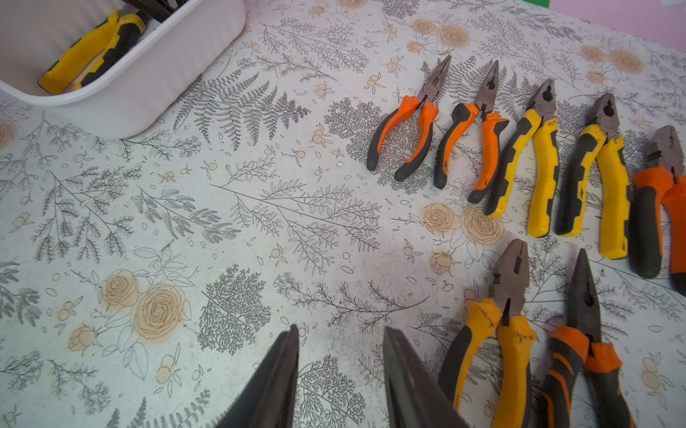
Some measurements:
Relative to the gripper, the white plastic storage box @ [118, 106] is on the left.
The arm's lateral step to align the jaws with the yellow-and-black pliers @ [537, 125] is 20 centimetres right.
In the tool frame, the yellow-and-black pliers @ [537, 125]'s up/down displacement from the approach line is 5 centimetres up.
The separation between the fingertips and the yellow-handled pliers @ [496, 312] measures 15 centimetres.
Measured along the approach axis, the fingertips are short of the white plastic storage box @ [118, 106] by 17 centimetres.
